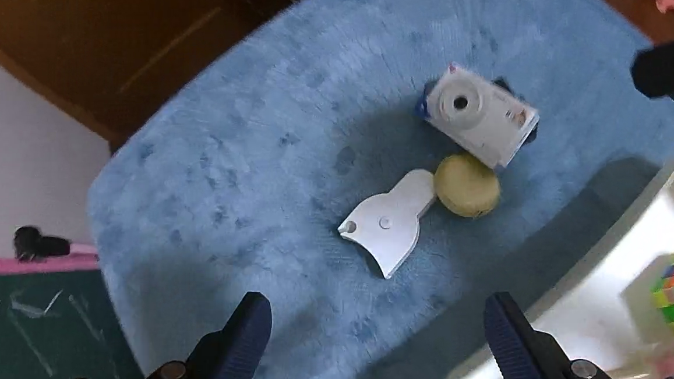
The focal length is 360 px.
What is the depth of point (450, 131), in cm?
27.1
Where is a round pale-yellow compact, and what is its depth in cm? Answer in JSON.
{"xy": [468, 194], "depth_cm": 25.5}
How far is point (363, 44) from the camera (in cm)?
33.7
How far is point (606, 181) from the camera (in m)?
0.260
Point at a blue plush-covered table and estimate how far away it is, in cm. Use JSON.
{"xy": [257, 142], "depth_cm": 32.2}
